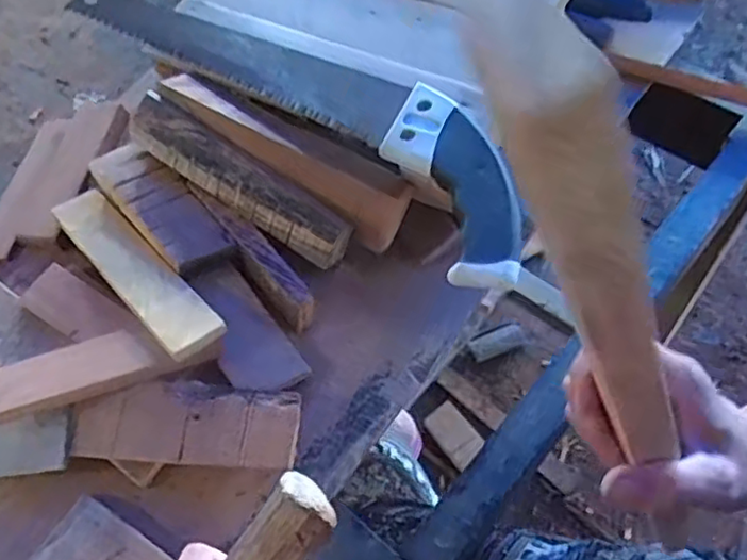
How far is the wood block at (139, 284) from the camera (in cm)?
52.3
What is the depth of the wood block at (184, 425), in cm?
46.1
